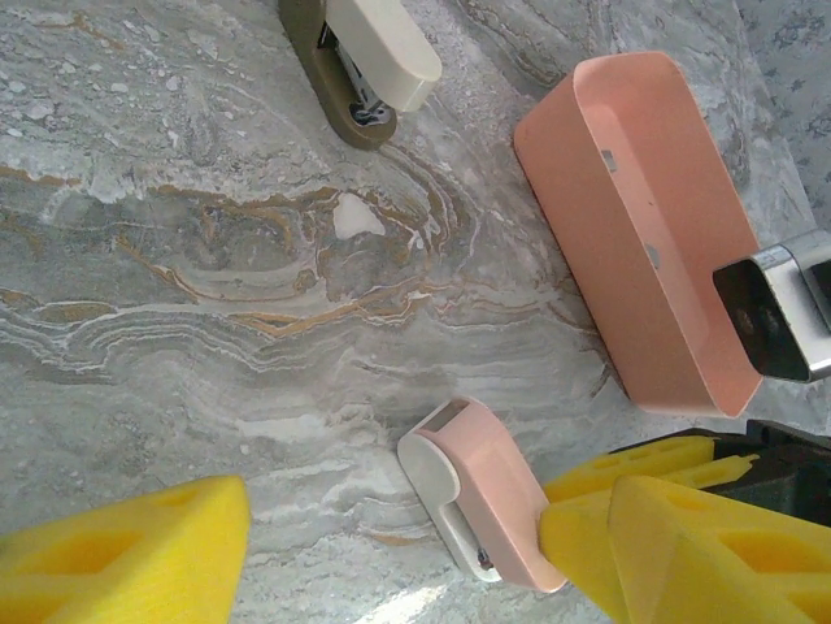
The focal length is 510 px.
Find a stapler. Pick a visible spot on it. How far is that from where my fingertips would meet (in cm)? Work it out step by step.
Where the fingertips would meet: at (429, 504), depth ≈ 9.3 cm
Stapler: at (478, 507), depth ≈ 15.8 cm
Forward = object depth − fingertip depth = 15.8 − 9.3 = 6.5 cm
Right of the fingertips ≈ 1.6 cm
Down from the fingertips ≈ 2.5 cm
Total distance = √(forward² + right² + down²) = √(6.5² + 1.6² + 2.5²) = 7.1 cm
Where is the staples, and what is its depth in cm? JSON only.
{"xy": [364, 65], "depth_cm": 17.2}
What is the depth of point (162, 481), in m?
0.133
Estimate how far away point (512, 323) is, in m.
0.226
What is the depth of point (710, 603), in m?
0.061
